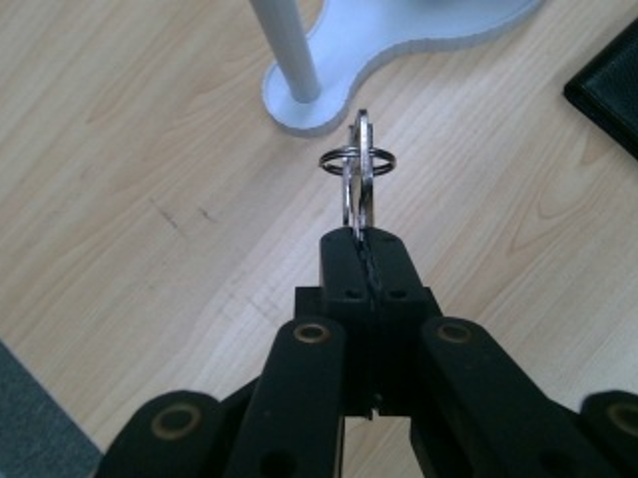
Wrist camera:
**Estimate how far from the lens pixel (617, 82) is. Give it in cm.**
25.8

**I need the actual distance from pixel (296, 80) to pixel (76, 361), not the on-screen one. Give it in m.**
0.242

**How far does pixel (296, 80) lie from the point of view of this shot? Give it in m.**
0.260

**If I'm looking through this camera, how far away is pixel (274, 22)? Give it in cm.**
20.6

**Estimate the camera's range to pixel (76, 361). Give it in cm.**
29.8

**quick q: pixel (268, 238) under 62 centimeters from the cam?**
Yes

